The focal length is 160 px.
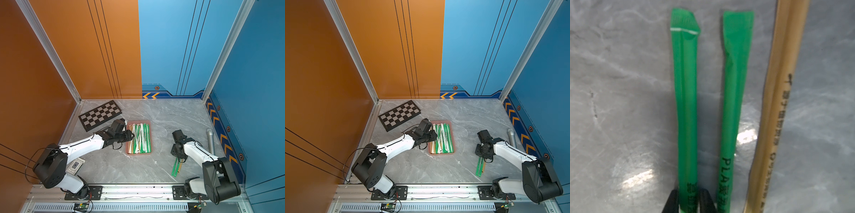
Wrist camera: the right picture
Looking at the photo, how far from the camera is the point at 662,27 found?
0.238ft

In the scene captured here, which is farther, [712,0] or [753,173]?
[753,173]

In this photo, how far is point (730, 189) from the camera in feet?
0.309

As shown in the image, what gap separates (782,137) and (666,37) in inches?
3.10

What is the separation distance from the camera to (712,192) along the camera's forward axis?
0.095 meters

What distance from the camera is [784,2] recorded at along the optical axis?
0.251ft

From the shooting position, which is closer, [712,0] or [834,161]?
[712,0]

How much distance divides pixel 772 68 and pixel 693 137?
0.170 ft

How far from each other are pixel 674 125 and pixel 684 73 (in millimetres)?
27

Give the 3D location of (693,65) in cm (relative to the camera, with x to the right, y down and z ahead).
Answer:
(-1.0, -1.9, 7.6)

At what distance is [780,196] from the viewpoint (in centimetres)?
10.0

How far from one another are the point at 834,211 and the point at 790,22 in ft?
0.354

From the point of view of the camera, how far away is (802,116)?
0.298ft

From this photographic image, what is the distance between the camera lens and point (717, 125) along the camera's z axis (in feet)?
0.283

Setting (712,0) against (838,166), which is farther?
(838,166)

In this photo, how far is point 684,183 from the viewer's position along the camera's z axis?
0.088 m

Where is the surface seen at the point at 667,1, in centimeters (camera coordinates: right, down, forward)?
(-2.1, -4.5, 7.0)

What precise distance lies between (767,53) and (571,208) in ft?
0.479

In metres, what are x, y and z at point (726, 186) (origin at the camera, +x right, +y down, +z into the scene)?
(0.007, 0.044, 0.092)

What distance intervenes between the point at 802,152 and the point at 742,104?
0.044 meters

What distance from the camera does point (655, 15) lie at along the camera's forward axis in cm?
7.1
